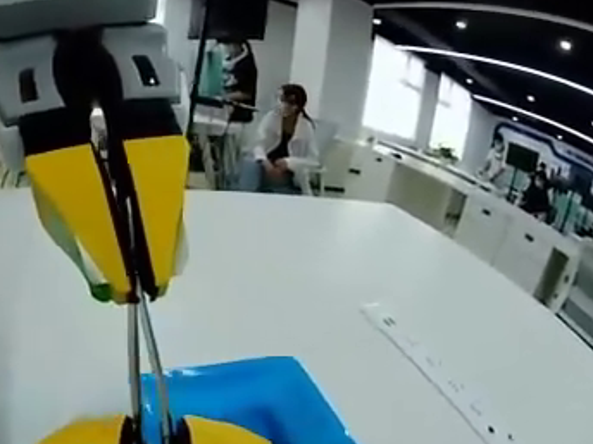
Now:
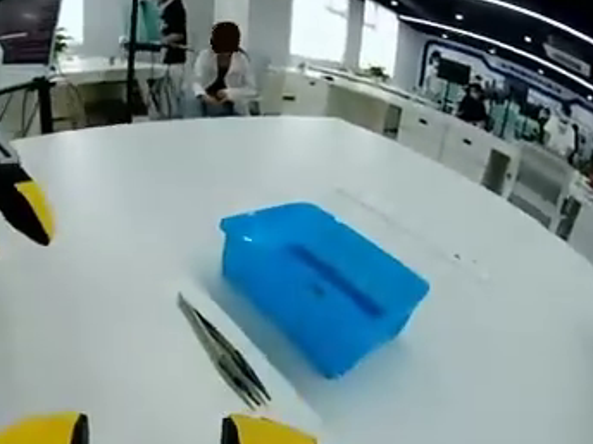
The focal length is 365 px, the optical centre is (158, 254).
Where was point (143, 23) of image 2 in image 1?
[208, 75]
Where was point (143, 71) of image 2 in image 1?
[202, 126]
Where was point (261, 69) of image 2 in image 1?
[327, 139]
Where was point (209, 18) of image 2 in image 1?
[282, 80]
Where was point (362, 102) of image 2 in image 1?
[428, 184]
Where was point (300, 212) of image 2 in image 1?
[276, 369]
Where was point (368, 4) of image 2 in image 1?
[443, 80]
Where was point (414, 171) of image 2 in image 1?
[468, 283]
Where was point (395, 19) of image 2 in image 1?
[469, 98]
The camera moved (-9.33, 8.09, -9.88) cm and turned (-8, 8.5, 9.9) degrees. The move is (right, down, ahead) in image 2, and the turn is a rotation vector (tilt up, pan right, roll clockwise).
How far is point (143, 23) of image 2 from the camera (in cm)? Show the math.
Same point in image 1: (208, 75)
Lens distortion: too large to triangulate
Depth by eye ≈ 165.8 cm
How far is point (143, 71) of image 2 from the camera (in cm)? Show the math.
Same point in image 1: (202, 126)
Lens distortion: too large to triangulate
Depth by eye ≈ 210.2 cm
